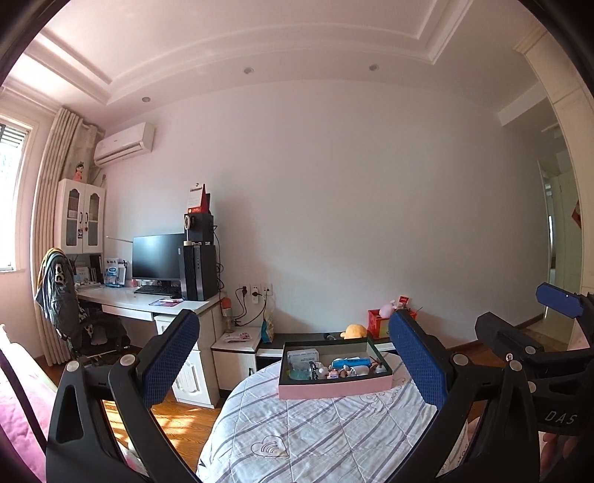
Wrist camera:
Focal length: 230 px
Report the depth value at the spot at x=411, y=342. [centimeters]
8.4

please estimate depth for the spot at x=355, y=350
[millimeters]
683

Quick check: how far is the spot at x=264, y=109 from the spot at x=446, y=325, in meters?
2.495

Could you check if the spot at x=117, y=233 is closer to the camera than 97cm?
no

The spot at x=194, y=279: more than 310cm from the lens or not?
no

